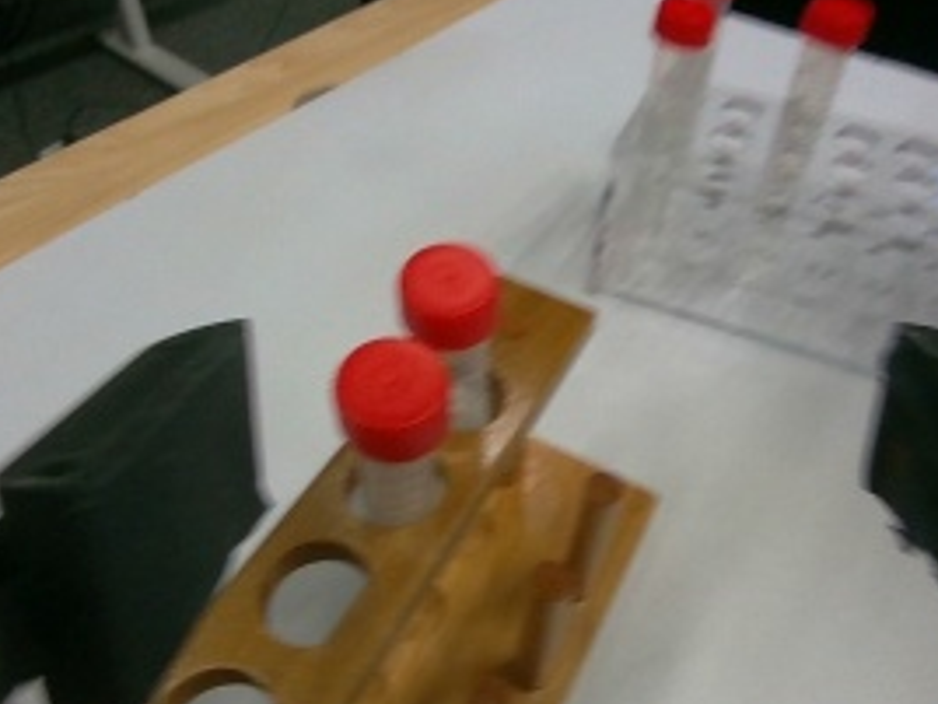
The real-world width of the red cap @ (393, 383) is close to 1.9 cm.
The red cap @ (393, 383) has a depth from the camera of 13.2 cm.
